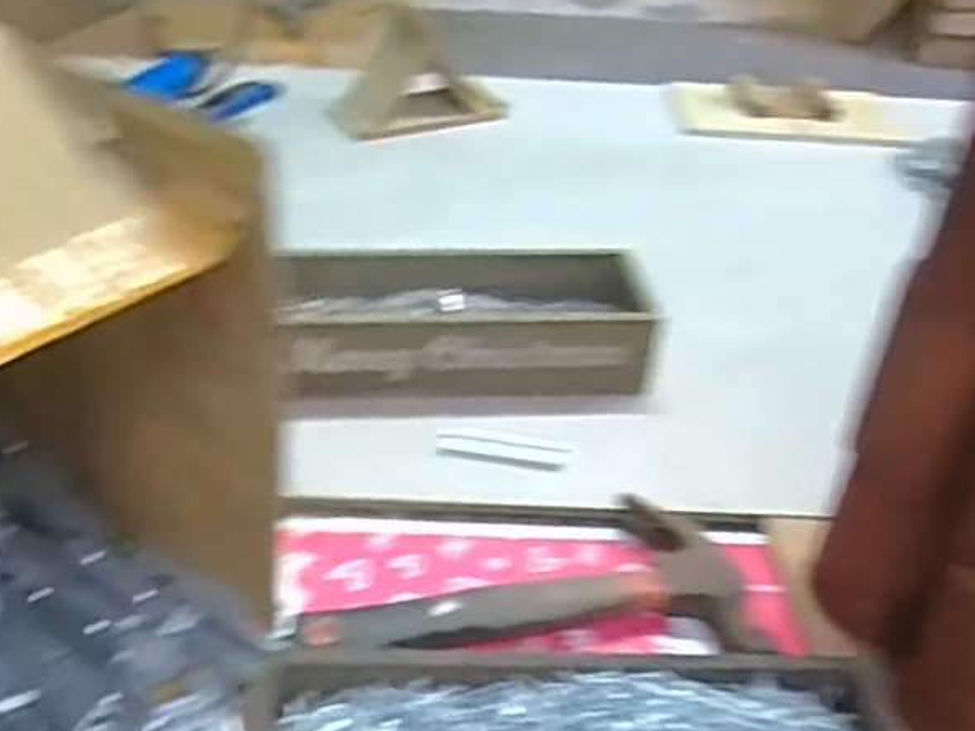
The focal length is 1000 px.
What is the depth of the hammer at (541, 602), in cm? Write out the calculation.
Opposite edges: (284, 635), (771, 638)
Real size across the view ≈ 27.2 cm
Size in pixels = √((771 − 284)² + (638 − 635)²) = 487 px
Depth = focal length × real size / size in pixels = 1000 × 27.2 / 487 = 55.9 cm
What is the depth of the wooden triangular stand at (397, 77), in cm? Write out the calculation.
Opposite edges: (329, 110), (507, 110)
Real size across the view ≈ 19.3 cm
Size in pixels = 507 − 329 = 178 px
Depth = focal length × real size / size in pixels = 1000 × 19.3 / 178 = 108.4 cm
